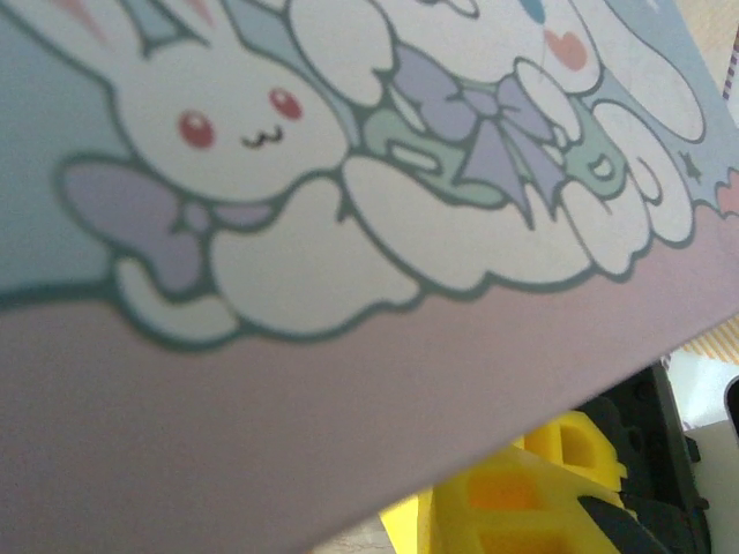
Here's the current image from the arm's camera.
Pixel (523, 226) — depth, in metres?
About 0.061 m

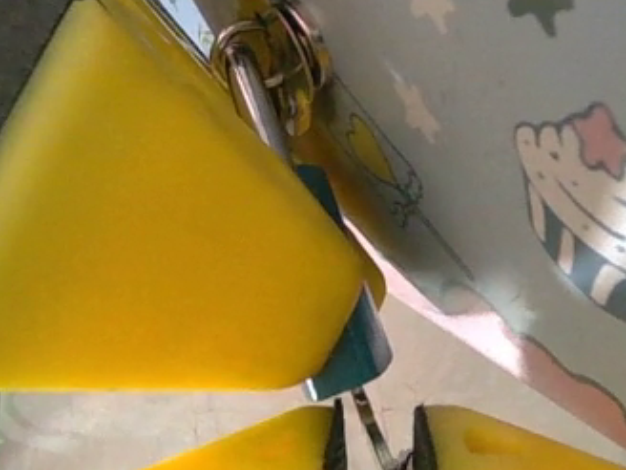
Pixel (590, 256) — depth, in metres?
About 0.057 m

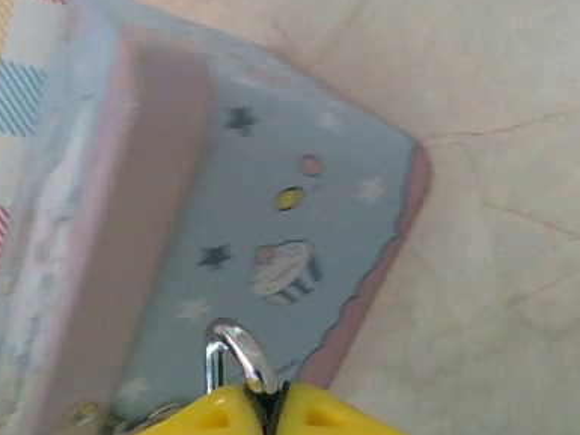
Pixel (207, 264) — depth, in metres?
About 0.125 m

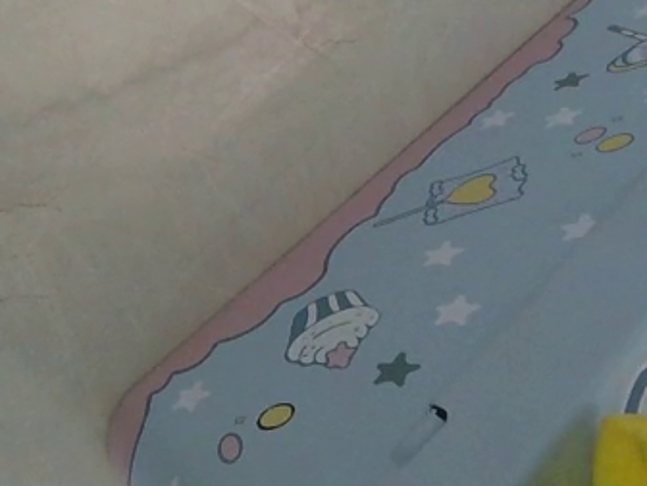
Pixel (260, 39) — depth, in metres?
About 0.143 m

